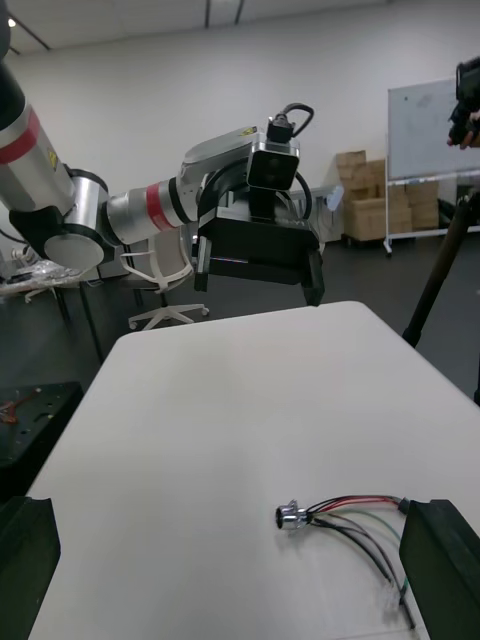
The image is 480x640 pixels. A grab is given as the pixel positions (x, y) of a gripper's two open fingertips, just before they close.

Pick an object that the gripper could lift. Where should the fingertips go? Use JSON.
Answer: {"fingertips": [[292, 539], [301, 505]]}

